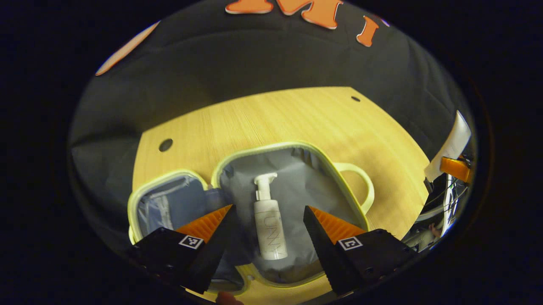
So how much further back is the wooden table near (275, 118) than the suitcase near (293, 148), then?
That's about 16.0 cm.
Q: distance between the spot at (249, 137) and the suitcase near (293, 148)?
About 15.7 cm.
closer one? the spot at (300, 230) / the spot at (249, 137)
It's the spot at (300, 230).
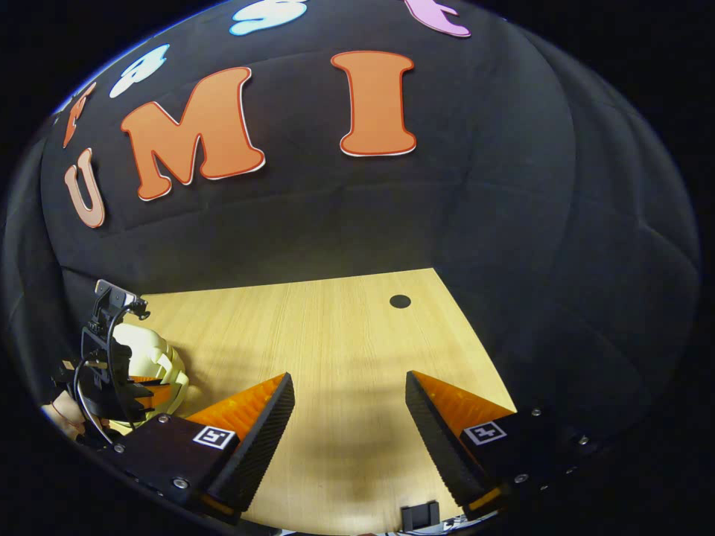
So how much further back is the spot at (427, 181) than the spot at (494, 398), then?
That's about 18.5 cm.
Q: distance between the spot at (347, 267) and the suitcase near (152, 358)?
About 55.5 cm.
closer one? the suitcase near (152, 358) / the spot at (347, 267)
It's the suitcase near (152, 358).
